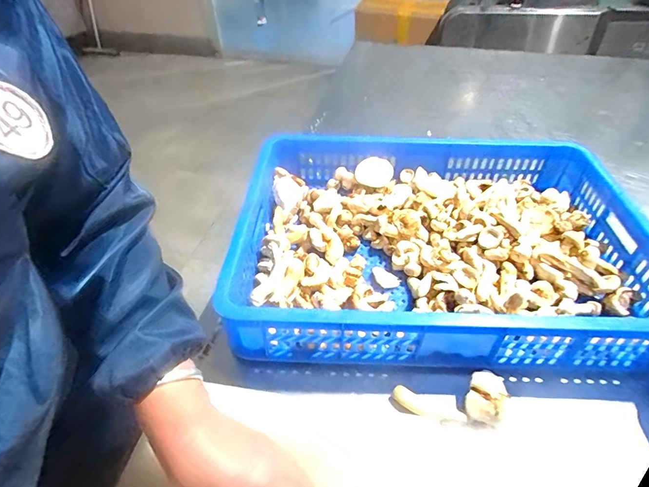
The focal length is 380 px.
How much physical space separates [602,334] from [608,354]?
0.08 meters

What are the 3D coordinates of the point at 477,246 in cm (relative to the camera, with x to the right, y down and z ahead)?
(24.8, 0.5, 60.8)

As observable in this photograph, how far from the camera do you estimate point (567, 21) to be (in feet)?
6.65

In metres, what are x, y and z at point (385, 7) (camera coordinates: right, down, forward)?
(0.406, -1.554, 2.505)

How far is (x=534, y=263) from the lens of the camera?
0.58 m

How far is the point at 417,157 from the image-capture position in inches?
28.60

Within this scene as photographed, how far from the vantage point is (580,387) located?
47.7 centimetres

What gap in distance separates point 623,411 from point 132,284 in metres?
0.57

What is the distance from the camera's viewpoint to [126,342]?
0.30 m

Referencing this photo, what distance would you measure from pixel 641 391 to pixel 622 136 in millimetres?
951

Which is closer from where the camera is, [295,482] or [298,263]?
[295,482]

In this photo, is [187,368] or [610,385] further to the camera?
[610,385]

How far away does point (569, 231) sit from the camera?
0.61 meters

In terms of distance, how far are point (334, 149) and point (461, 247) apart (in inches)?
11.66

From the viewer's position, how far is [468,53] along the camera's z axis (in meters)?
1.48

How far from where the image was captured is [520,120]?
3.420ft

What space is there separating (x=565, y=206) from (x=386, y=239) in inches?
13.38

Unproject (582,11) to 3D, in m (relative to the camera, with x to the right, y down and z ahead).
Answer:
(1.350, -1.210, 1.947)

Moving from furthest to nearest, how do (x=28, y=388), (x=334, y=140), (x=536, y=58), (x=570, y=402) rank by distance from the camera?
(x=536, y=58) → (x=334, y=140) → (x=570, y=402) → (x=28, y=388)

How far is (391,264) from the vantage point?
0.60 metres

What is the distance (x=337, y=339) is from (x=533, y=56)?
1.43 metres

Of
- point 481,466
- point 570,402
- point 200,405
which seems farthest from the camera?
point 570,402

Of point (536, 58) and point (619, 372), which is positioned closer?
point (619, 372)
